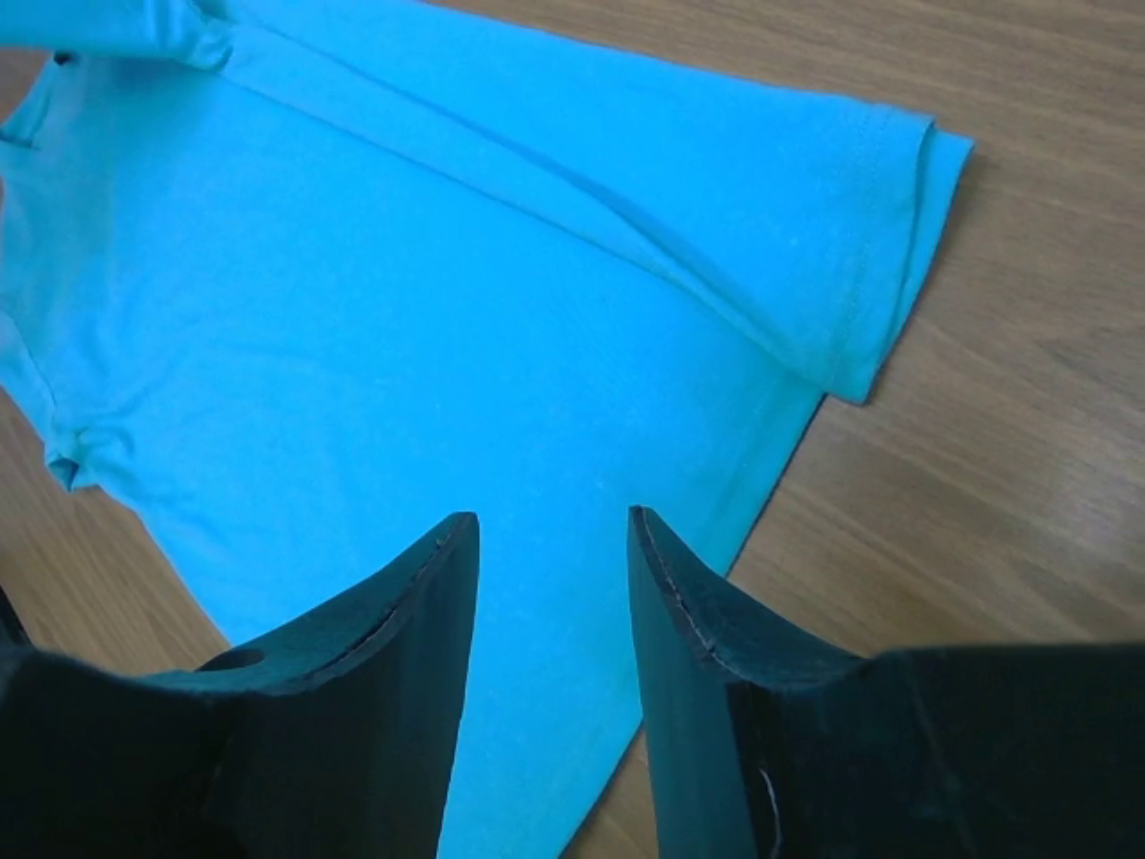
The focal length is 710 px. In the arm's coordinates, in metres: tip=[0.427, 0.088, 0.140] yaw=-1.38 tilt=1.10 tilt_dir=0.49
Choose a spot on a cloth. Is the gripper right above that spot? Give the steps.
Cloth: pixel (360, 272)
Where the gripper would land: (720, 530)
Error right in the picture ≈ -0.172 m
Error up in the picture ≈ 0.126 m
Picture right, in the arm's axes = (cos(yaw), sin(yaw)) = (cos(-1.38), sin(-1.38)) = (0.190, -0.982)
Picture up, in the arm's axes = (-sin(yaw), cos(yaw)) = (0.982, 0.190)
Move = error right × picture right + error up × picture up = -0.172 × (0.190, -0.982) + 0.126 × (0.982, 0.190) = (0.091, 0.193) m
Target = tip + move = (0.427, 0.088) + (0.091, 0.193) = (0.518, 0.281) m
Length of the move = √(0.091² + 0.193²) = 0.213 m
Lined up (within 0.02 m)? 0.213 ≥ 0.02, so no
